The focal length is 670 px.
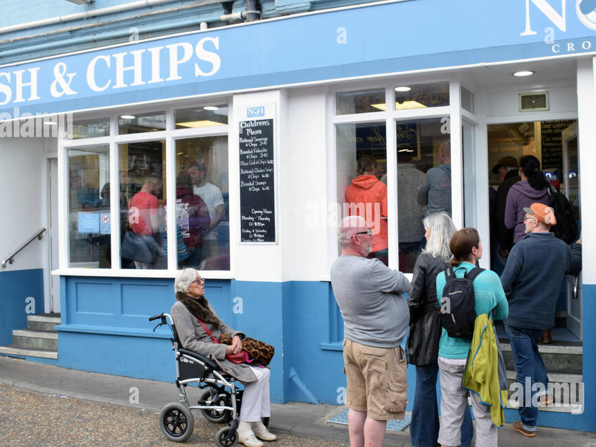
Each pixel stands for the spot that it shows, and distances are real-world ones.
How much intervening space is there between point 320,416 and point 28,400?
3.35m

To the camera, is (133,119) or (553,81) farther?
(133,119)

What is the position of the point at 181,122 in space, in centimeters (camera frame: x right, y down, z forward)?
(-140, -122, 832)

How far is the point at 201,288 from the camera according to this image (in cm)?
616

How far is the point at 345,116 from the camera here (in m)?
7.14

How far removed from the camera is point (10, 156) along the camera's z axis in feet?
32.7

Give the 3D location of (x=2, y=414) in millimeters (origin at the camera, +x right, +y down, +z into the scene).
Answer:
(-3020, 1965, 7047)

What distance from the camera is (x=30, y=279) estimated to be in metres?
10.3

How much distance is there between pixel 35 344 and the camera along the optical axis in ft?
31.9

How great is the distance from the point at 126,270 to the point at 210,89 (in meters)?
2.60

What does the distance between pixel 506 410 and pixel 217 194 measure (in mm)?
4103

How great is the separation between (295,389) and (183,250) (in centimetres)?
231

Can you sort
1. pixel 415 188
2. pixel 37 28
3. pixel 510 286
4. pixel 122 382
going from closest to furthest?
pixel 510 286
pixel 415 188
pixel 122 382
pixel 37 28

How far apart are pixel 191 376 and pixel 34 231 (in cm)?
539

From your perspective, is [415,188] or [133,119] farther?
[133,119]

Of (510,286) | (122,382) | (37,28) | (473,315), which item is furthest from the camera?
(37,28)

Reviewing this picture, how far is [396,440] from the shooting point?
5.79 meters

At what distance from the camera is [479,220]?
7.12 metres

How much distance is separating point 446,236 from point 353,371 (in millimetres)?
1260

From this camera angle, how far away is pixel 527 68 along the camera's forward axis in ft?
20.5

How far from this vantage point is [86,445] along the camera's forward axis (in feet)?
19.7

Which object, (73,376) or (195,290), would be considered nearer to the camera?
(195,290)

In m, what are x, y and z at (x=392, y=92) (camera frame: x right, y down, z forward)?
(0.98, -1.35, 6.95)
